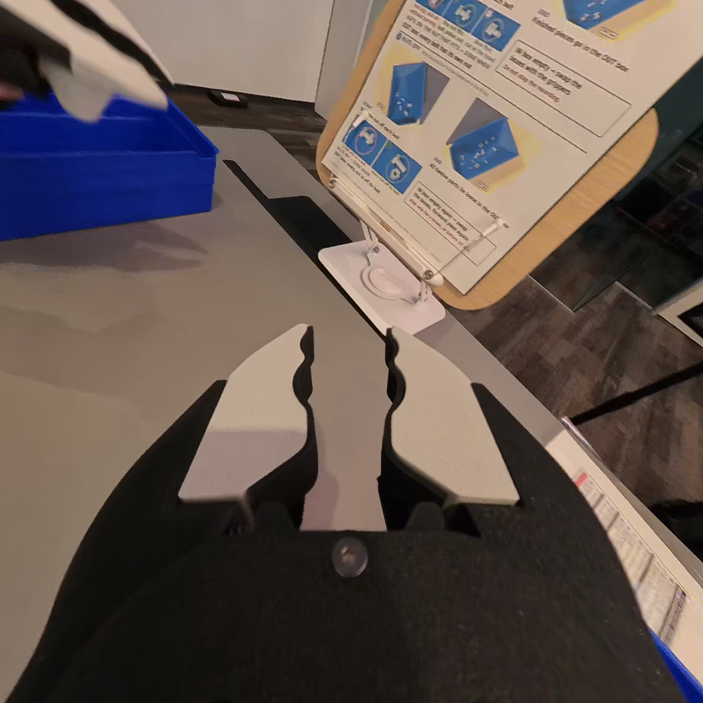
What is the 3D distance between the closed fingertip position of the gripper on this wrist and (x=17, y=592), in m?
0.305

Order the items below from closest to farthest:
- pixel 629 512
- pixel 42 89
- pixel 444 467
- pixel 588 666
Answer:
pixel 588 666
pixel 444 467
pixel 42 89
pixel 629 512

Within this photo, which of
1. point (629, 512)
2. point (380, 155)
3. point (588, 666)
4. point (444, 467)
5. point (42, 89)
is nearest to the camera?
point (588, 666)

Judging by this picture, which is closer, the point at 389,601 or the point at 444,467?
the point at 389,601

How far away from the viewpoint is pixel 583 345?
2.100 m

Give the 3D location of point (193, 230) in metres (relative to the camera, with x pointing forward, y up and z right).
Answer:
(0.469, 0.192, -0.251)

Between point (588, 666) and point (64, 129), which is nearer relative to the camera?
point (588, 666)

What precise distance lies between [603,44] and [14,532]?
632mm

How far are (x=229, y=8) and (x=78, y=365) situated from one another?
10.410ft

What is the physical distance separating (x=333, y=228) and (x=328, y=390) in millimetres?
368

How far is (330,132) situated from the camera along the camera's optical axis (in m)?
0.417

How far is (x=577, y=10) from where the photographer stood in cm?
26.8

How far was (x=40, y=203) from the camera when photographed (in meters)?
0.348

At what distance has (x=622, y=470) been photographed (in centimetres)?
150.1

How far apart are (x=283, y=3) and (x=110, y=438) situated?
3494 mm

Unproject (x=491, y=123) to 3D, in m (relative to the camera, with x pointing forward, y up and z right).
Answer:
(0.312, 0.241, 0.148)

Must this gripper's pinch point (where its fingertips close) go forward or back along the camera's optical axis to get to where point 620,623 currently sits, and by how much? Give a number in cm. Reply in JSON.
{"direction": "back", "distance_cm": 9.8}

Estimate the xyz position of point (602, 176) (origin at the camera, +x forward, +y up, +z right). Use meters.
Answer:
(0.274, 0.163, 0.233)

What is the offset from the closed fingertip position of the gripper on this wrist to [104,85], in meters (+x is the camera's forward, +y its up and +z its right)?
(0.059, 0.173, -0.168)

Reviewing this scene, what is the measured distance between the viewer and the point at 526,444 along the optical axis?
0.240ft

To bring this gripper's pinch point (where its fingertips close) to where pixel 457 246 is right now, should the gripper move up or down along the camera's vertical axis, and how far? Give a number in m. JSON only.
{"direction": "up", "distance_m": 0.114}

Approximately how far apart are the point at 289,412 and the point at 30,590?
295 mm

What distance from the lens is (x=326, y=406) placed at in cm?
37.2

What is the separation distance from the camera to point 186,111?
7.164ft

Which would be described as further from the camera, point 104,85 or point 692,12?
point 692,12

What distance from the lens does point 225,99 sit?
2.392 meters

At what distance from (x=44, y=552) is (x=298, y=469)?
0.979 ft
